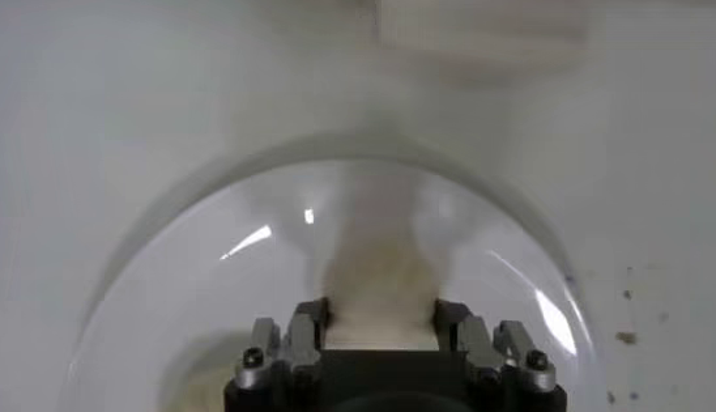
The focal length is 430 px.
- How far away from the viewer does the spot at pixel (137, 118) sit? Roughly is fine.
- Roughly 11 in.
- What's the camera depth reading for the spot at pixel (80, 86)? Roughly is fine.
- Roughly 11 in.
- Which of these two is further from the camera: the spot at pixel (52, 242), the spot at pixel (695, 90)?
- The spot at pixel (695, 90).
